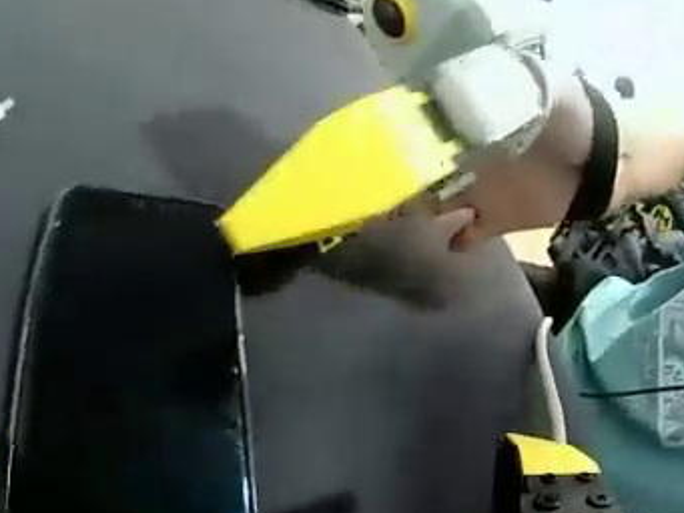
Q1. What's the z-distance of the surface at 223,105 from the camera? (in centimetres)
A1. 25cm

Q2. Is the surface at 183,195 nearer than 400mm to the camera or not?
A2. yes

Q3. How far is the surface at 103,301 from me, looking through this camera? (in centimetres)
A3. 13cm

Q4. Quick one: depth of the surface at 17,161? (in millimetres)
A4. 148mm

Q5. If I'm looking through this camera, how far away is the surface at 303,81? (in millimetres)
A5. 333mm

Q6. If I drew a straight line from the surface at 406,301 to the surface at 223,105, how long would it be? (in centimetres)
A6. 16cm

